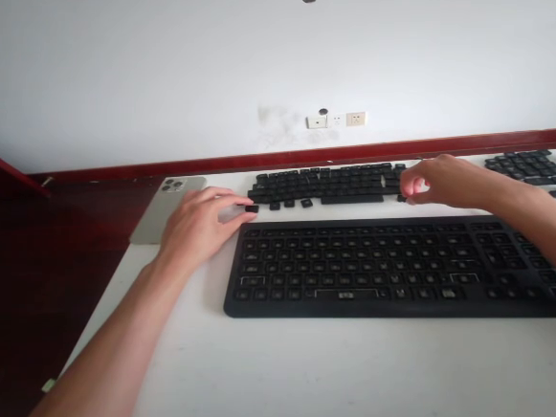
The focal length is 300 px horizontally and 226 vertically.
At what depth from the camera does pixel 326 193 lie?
45.7cm

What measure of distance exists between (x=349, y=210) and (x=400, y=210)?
0.070 metres

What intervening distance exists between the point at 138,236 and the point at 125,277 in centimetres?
7.5

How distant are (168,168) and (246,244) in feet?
4.984

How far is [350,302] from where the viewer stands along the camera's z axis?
350 millimetres

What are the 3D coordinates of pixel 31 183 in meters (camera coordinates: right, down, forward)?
(-1.334, -0.191, 1.714)

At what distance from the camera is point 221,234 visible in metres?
0.415

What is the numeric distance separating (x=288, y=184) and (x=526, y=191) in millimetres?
313

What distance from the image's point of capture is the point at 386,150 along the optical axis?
145.9 cm

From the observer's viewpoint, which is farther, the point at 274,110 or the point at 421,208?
the point at 274,110

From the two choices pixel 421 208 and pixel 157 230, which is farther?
pixel 157 230

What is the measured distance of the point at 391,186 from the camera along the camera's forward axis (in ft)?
1.478

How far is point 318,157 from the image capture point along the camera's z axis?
61.30 inches

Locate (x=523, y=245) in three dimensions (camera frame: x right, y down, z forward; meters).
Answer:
(0.288, 0.059, 0.342)

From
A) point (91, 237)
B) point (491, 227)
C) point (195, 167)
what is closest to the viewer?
point (491, 227)

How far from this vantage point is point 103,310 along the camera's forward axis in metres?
0.413

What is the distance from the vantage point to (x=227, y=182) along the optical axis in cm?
52.3

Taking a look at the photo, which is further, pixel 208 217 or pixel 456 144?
pixel 456 144

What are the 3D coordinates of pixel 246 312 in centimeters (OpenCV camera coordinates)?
(-3.2, 14.7, 36.4)

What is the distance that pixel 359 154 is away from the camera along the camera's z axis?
4.935 ft

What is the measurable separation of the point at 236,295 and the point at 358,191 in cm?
24.4

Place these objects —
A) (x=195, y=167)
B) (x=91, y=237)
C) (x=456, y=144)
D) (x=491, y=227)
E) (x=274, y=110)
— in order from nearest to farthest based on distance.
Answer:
(x=491, y=227)
(x=274, y=110)
(x=456, y=144)
(x=195, y=167)
(x=91, y=237)

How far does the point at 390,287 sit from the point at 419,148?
1317 mm
